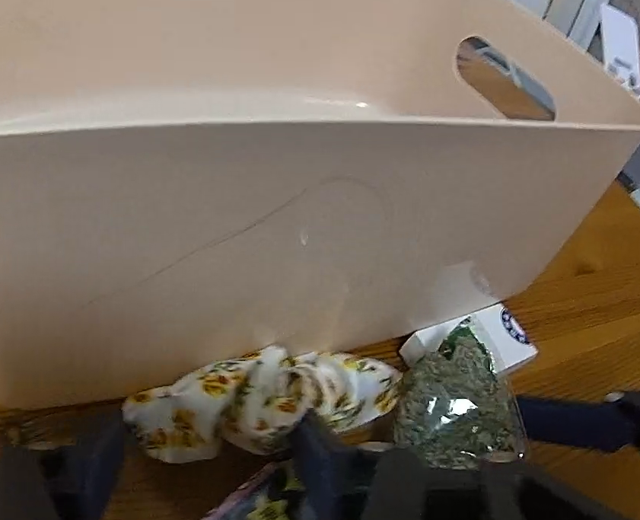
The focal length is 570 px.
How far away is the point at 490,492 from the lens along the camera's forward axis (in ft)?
0.276

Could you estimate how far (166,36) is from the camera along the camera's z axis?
283 millimetres

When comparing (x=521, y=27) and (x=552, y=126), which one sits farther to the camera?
(x=521, y=27)

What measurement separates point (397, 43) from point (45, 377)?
291mm

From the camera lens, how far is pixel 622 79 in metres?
0.606

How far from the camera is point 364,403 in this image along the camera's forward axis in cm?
16.3

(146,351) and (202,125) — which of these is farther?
(146,351)

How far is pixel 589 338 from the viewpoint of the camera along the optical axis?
0.936 feet

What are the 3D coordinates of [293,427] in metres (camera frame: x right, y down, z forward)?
(-0.006, 0.042, 0.139)

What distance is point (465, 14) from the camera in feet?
1.006

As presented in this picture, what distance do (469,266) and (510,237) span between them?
0.061ft

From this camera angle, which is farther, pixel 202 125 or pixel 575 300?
pixel 575 300

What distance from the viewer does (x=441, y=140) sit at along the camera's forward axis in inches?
5.18

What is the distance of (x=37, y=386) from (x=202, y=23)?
220 mm

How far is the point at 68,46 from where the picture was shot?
0.256 meters

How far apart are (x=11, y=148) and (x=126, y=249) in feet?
0.122

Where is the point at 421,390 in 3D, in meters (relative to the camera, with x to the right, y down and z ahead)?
(0.036, 0.044, 0.189)

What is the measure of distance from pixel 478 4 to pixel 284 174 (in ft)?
0.802

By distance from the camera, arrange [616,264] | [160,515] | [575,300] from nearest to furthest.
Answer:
[160,515]
[575,300]
[616,264]

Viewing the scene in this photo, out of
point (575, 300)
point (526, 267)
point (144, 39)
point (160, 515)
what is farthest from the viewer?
point (575, 300)

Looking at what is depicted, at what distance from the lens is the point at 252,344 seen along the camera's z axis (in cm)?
17.5

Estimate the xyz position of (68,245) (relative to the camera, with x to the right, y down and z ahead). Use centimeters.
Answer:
(-5.1, -0.3, 10.7)

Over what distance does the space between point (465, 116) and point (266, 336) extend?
20.9 centimetres
